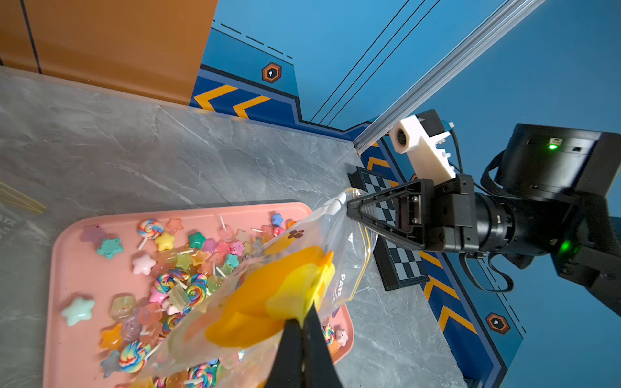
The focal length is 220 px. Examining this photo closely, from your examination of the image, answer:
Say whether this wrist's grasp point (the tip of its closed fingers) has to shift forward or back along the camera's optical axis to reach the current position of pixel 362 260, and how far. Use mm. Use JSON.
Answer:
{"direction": "forward", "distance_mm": 147}

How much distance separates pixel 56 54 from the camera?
313 millimetres

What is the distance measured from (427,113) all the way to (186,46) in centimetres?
38.2

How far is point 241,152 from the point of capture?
455mm

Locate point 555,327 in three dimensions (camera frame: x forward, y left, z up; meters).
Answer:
(0.476, -0.552, -0.281)

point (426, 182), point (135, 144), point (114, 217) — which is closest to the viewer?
point (426, 182)

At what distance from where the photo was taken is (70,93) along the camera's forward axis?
1.033 ft

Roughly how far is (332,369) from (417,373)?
555mm

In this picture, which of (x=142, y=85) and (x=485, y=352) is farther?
(x=485, y=352)

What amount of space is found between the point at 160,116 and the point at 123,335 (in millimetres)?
313

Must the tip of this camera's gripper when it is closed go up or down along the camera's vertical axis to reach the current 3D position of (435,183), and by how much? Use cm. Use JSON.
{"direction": "up", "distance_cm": 5.8}

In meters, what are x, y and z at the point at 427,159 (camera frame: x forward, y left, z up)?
(0.243, -0.138, 0.033)

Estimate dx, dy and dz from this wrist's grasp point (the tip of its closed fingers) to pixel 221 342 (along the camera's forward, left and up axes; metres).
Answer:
(0.001, 0.036, -0.012)

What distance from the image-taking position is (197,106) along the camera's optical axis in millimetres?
468

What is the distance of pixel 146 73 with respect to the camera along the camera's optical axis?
37.7 cm

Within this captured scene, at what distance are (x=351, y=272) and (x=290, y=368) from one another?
6.84 inches

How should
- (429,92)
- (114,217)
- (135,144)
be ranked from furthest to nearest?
(429,92) → (135,144) → (114,217)

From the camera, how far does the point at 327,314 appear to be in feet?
0.64

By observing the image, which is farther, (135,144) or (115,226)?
(135,144)

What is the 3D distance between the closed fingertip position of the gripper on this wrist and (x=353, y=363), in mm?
381

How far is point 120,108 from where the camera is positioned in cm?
34.7

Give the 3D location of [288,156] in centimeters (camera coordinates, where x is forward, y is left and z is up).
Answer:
(53.8, 3.8, 7.8)

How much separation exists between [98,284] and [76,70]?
0.32m

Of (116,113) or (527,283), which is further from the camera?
(527,283)

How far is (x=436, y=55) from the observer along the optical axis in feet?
1.89

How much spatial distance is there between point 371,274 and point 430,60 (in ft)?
1.81

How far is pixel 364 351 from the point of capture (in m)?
0.41
